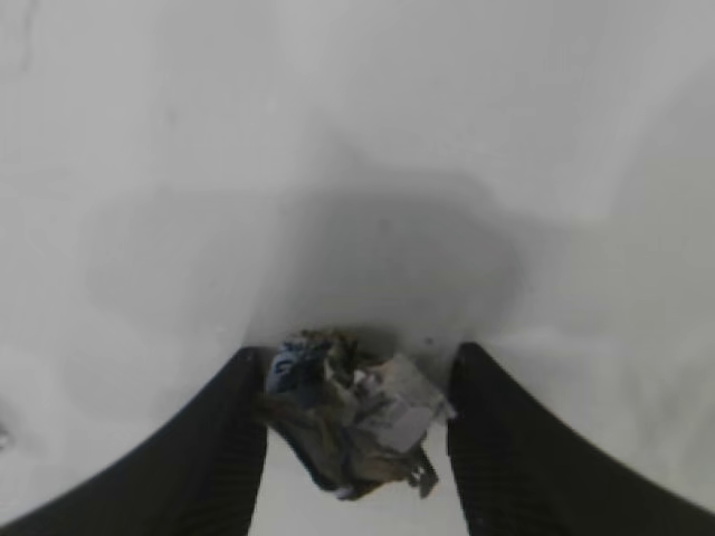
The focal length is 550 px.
- 7.1 cm: is the paper scrap at [352, 419] farther than that from the camera?
- yes
- Would you say the spot at [394, 306] lies more than 6 cm from where the camera is?
- yes
- For this image, determine the depth of the spot at [209, 496]. Report lengths in cm. Use a full sentence.
- The camera is separated from the spot at [209, 496] by 7.7 cm.
- camera to the spot at [591, 158] distance pls
Report lengths in cm. Use a full sentence.
- The distance from the camera to the spot at [591, 158] comes out to 10.4 cm.
- depth from camera for the spot at [549, 200]
Report lengths in cm. Use a full sentence.
- From the viewpoint of this photo, the spot at [549, 200] is 10.7 cm away.
- Are the camera and the spot at [298, 88] more than 20 cm apart?
- no
